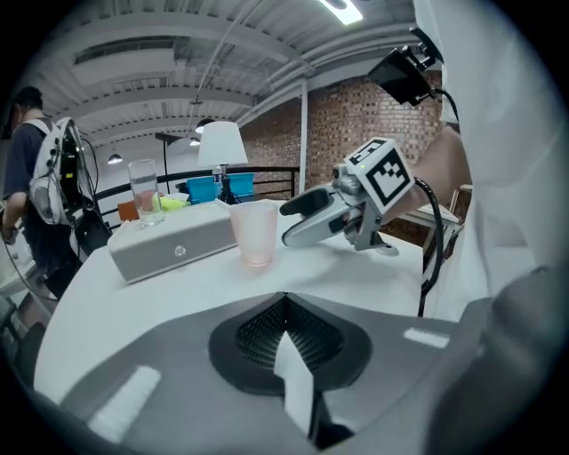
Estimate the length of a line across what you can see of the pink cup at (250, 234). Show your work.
Actual size ≈ 6.4 cm
Opposite edges: (235, 237), (275, 231)
Size in pixels = √((275 - 235)² + (237 - 231)²) = 40 px
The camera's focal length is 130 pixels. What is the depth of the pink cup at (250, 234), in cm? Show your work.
Distance from the camera = focal length × actual size / size in pixels = 130 × 6.4 / 40 = 20.8 cm
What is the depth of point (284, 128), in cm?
238.1
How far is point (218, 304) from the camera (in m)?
0.15
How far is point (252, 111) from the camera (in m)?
2.82
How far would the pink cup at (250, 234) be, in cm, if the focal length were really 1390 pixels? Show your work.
Distance from the camera = focal length × actual size / size in pixels = 1390 × 6.4 / 40 = 222.4 cm
